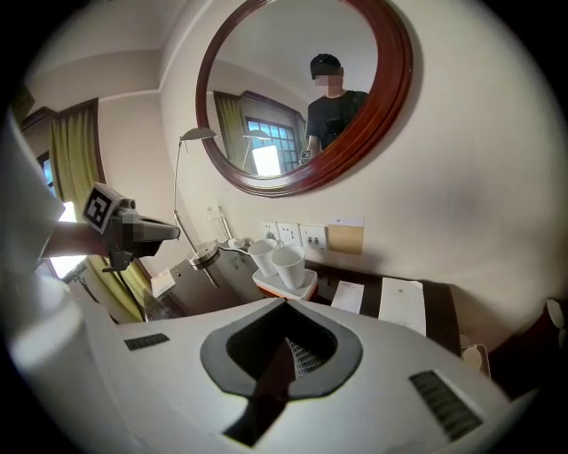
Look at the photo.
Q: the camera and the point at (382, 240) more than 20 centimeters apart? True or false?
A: True
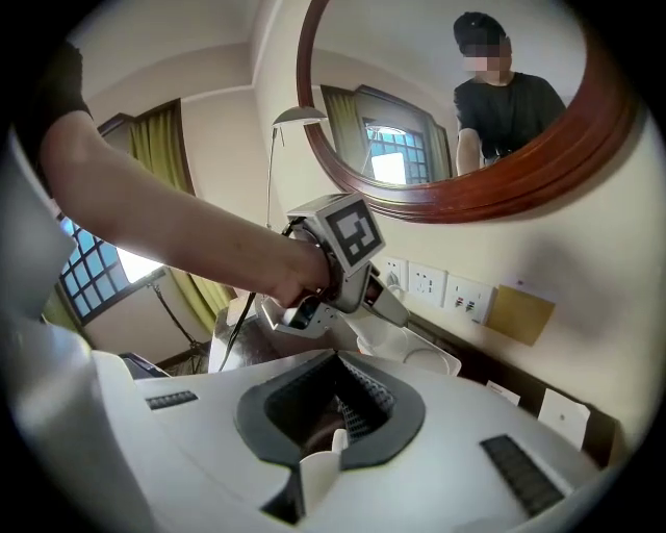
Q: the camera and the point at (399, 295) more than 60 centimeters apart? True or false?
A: False
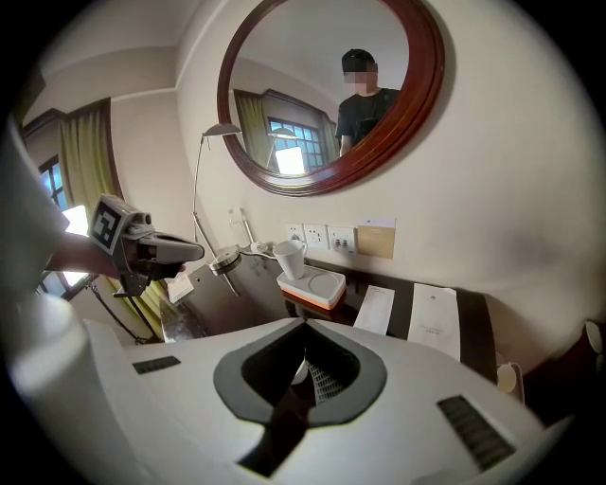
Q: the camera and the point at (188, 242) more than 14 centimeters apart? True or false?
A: True
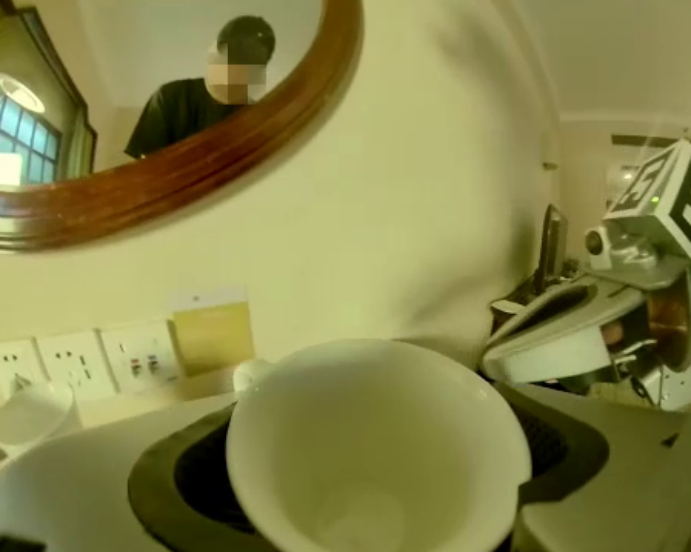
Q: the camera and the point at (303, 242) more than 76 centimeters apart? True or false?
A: False
